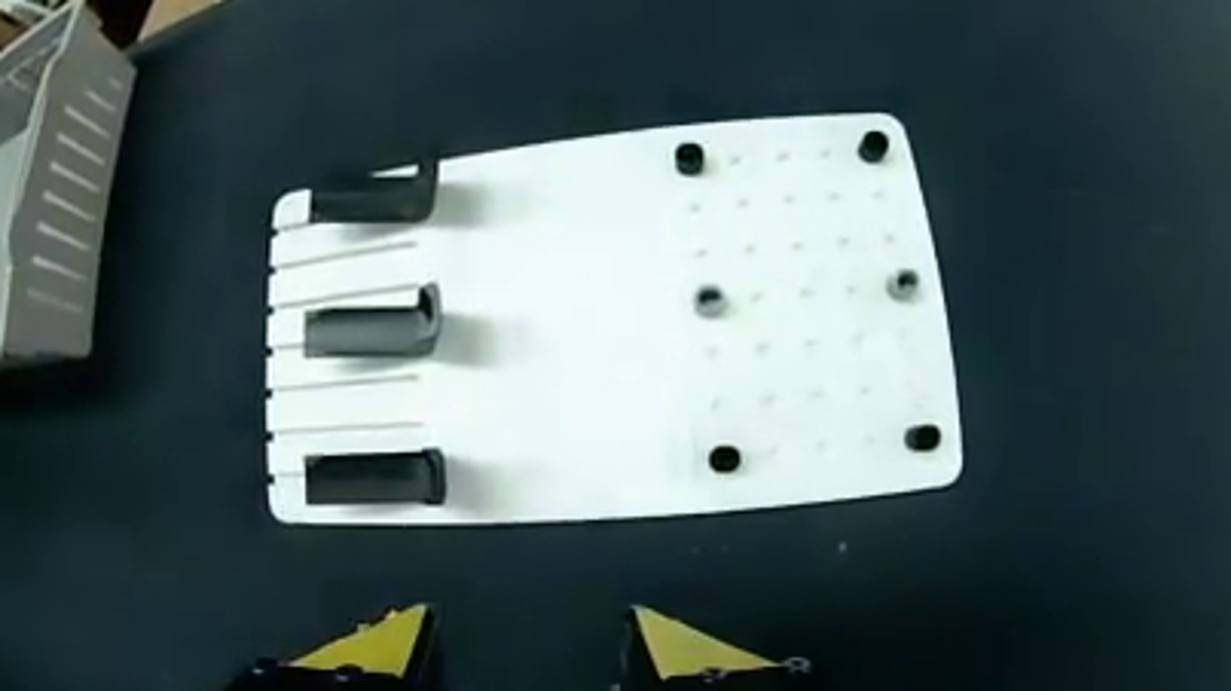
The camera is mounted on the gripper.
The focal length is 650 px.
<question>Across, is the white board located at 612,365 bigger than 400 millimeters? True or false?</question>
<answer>False</answer>
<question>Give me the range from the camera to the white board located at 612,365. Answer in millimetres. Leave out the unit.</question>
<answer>251</answer>
